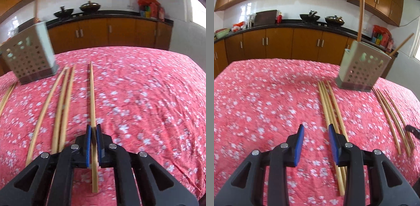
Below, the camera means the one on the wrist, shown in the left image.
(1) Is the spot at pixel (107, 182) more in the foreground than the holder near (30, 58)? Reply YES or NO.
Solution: YES
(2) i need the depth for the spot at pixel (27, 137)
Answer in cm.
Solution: It's about 11.9 centimetres away.
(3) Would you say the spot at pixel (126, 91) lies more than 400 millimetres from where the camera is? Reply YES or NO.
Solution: NO
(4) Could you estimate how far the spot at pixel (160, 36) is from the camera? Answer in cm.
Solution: About 111.0 centimetres.
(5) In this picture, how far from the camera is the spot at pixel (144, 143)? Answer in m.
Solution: I'd estimate 0.114 metres.
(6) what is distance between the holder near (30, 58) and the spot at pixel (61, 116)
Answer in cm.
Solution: Roughly 16.7 centimetres.
